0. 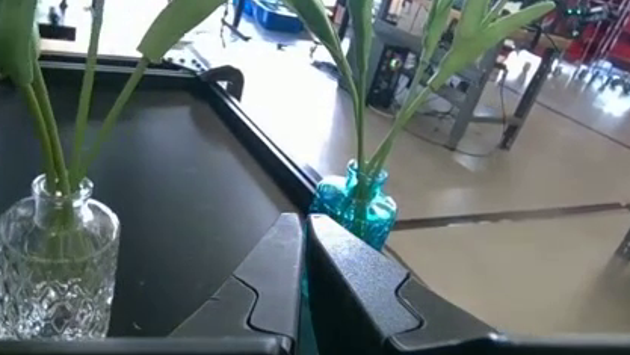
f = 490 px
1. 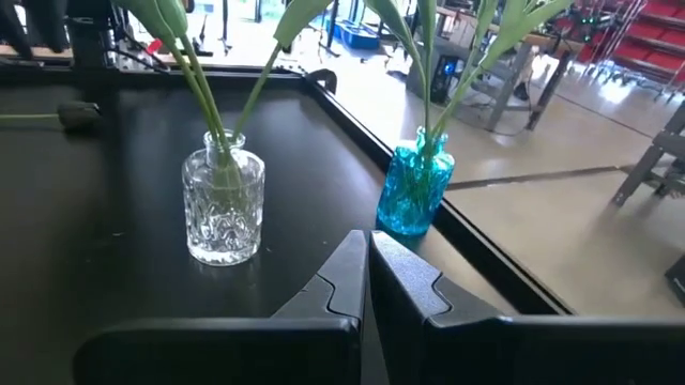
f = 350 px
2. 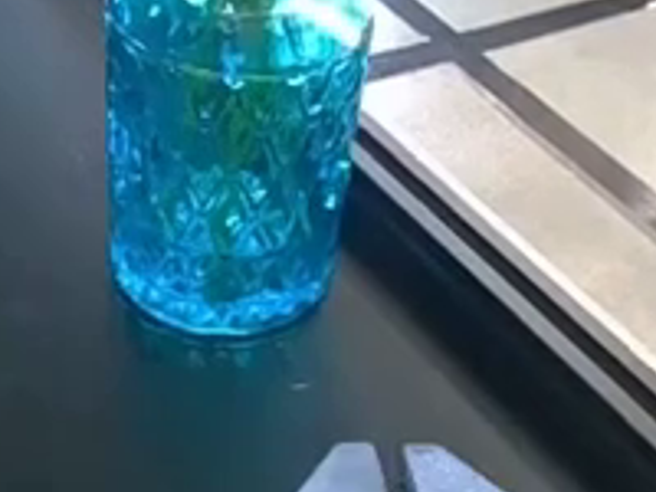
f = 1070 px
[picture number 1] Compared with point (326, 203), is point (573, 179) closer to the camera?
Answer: nope
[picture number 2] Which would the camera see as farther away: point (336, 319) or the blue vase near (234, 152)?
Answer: point (336, 319)
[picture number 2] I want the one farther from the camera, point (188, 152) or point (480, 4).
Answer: point (480, 4)
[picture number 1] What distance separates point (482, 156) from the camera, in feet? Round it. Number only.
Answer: 9
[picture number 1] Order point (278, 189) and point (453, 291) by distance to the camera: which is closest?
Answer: point (453, 291)
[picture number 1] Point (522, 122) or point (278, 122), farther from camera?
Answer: point (522, 122)
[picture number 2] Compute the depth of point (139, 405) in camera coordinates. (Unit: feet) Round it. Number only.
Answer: 1
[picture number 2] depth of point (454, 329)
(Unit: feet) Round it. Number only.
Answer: 1
